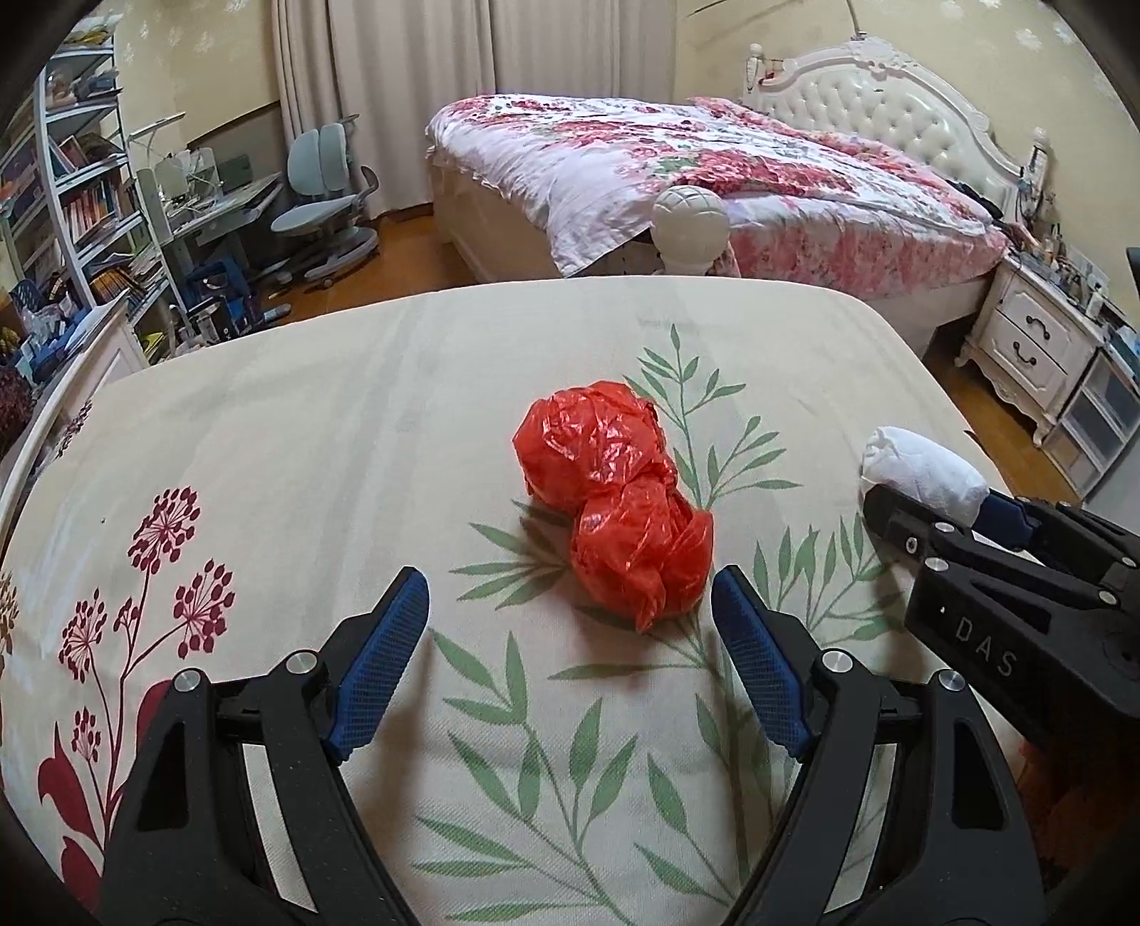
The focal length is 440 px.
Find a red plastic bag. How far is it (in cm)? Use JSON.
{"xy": [591, 451], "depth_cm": 11.6}
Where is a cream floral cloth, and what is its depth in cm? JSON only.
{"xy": [556, 763], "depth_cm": 9.8}
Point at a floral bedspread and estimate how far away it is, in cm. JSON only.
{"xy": [833, 210], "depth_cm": 54.8}
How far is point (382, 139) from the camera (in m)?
1.874
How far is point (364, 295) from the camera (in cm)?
165.5
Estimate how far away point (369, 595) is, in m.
0.132
